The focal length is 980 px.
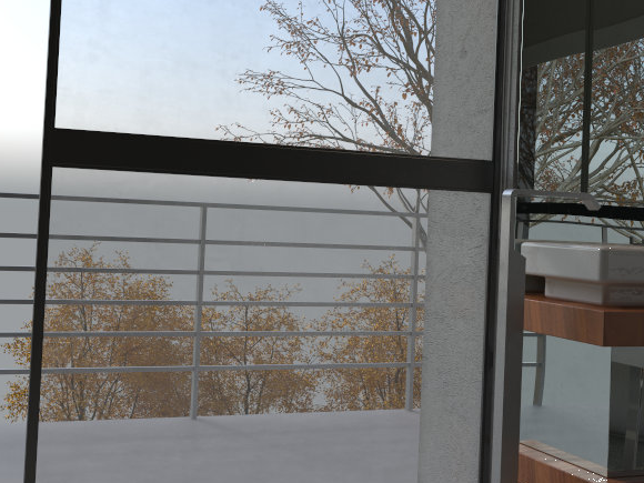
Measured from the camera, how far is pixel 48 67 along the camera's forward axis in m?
2.33

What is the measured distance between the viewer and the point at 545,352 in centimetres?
262

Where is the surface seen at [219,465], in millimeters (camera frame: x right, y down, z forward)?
(-763, 1662, 7439)

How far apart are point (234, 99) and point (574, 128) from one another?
2345mm

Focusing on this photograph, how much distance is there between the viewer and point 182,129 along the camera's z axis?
483cm

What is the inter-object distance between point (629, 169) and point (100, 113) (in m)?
2.81

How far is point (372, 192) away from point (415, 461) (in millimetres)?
3012

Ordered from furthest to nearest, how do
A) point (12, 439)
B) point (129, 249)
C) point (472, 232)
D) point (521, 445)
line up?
1. point (472, 232)
2. point (129, 249)
3. point (12, 439)
4. point (521, 445)

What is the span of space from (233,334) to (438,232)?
205 cm

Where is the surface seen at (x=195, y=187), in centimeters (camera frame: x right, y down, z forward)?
(-61, -27, 480)

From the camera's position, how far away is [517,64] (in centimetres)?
275

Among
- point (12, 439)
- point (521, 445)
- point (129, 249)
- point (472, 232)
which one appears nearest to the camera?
point (521, 445)

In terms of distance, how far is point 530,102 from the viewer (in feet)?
9.02

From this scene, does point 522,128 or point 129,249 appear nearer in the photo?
point 522,128

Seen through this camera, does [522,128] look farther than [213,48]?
No

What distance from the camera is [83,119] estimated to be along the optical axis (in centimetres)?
482

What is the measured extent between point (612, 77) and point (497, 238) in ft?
1.90

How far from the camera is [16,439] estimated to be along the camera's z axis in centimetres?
384

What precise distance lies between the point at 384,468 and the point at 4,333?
349cm

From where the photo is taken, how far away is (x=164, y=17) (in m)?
4.88

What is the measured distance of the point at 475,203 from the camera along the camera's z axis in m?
6.93

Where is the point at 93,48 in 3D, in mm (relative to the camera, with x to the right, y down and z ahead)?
(-1118, -947, 4789)
